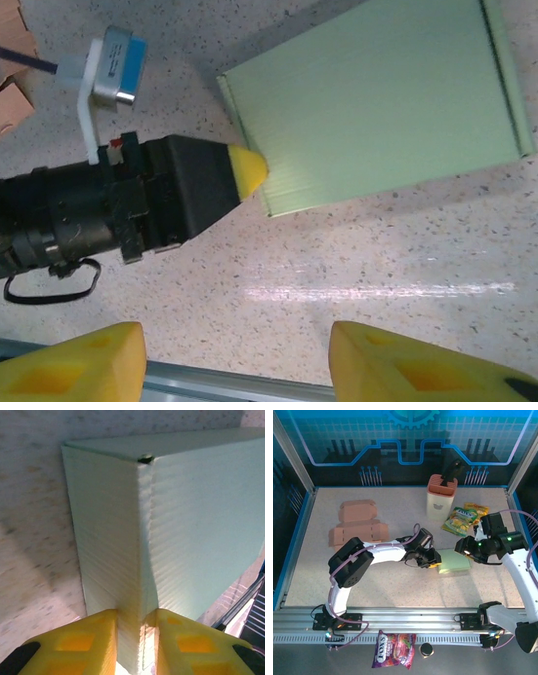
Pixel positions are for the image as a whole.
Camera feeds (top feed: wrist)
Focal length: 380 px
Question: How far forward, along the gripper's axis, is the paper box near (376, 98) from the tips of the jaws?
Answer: 143 millimetres

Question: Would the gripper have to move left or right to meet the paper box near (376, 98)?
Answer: right

